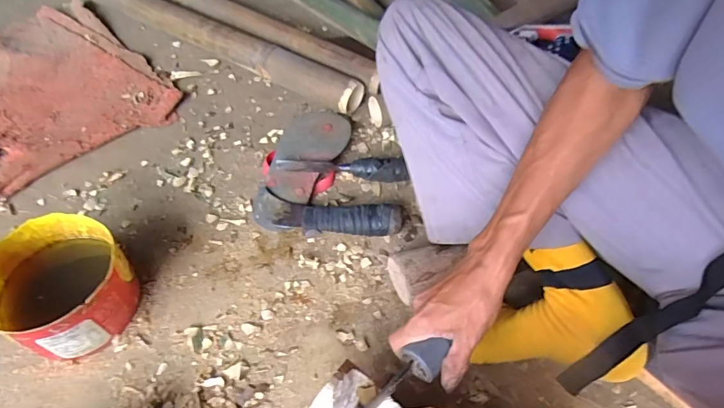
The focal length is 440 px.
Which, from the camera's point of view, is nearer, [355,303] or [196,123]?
[355,303]

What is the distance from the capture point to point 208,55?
31.87 inches

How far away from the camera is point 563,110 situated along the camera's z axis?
0.377 metres

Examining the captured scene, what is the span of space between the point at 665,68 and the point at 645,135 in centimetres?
10.7

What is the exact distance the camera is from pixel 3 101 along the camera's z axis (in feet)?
2.332

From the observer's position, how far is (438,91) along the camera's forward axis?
1.479ft

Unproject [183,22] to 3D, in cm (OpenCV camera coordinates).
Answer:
(-33.3, -33.5, 80.3)

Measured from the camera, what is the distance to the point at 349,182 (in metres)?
0.675

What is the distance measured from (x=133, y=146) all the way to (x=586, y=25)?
2.077 feet

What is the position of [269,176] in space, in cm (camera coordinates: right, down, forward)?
(-14.0, -4.1, 64.9)

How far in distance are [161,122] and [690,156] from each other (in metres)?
0.701

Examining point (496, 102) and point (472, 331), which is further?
point (496, 102)

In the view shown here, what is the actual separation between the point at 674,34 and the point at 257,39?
646 mm

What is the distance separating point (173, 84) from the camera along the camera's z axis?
76.4 centimetres

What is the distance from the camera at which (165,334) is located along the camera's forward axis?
0.517 metres

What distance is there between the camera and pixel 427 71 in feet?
1.471

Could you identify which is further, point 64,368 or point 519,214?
point 64,368

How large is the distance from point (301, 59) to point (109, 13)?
1.500 feet

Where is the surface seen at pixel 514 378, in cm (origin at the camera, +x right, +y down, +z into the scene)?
(17.6, 20.4, 51.4)

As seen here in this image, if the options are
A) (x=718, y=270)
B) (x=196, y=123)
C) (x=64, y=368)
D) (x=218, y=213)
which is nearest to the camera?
(x=718, y=270)

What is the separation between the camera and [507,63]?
43.8cm

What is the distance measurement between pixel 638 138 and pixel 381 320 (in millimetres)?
330

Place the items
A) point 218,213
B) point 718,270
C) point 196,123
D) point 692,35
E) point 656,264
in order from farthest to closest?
1. point 196,123
2. point 218,213
3. point 656,264
4. point 718,270
5. point 692,35
